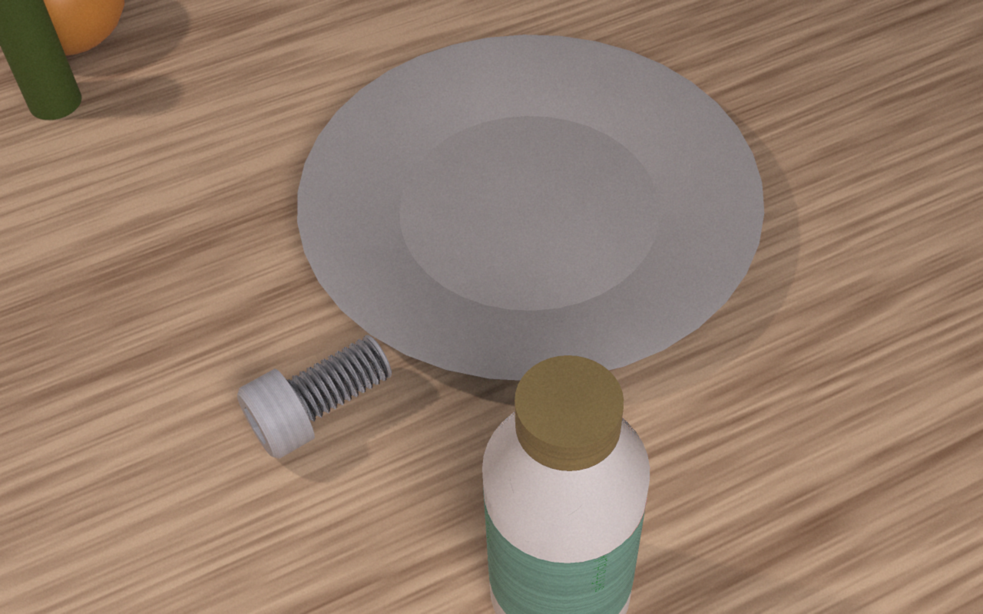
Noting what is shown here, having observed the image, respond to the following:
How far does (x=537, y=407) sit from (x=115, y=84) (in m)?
0.36

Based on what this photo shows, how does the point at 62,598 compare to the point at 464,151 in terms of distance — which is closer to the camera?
the point at 62,598

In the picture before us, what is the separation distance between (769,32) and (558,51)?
0.368 feet

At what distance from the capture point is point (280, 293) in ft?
1.68

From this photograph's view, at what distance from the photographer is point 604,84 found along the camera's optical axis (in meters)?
0.57

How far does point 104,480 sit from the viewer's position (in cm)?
45.8

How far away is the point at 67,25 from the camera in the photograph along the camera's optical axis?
57.2 cm

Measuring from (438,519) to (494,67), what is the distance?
23.5 cm

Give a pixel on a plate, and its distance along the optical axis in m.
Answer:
[530,206], 0.532 m

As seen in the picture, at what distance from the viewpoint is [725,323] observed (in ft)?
1.62

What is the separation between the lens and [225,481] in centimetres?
45.6

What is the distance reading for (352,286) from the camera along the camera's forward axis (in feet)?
1.62

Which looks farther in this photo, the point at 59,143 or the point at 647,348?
the point at 59,143

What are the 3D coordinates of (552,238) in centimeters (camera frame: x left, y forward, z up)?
(-2.7, 52.0, 3.0)

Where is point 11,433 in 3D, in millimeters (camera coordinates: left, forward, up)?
(189, 472, -50)

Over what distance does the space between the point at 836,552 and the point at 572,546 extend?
135 mm

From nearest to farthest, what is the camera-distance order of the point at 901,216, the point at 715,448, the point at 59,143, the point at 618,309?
the point at 715,448 → the point at 618,309 → the point at 901,216 → the point at 59,143

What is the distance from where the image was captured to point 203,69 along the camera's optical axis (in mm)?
598
